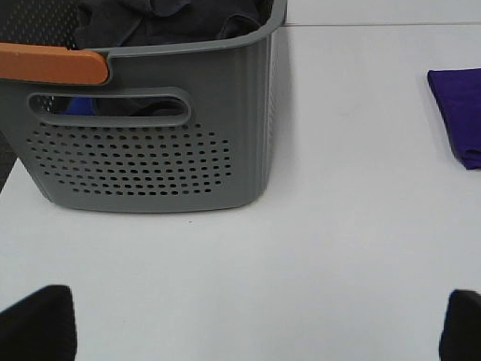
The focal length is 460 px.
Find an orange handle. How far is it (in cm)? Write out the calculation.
Pixel: (36, 61)
Endpoints: (35, 81), (38, 46)
Span in pixels = √((38 - 35)² + (81 - 46)²) = 35 px
Actual span ≈ 2.5 cm
Depth = focal length · actual span / span in pixels = 460 · 2.5 / 35 = 32.9 cm
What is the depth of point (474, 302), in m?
0.108
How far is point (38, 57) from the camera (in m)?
0.309
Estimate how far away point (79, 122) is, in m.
0.367
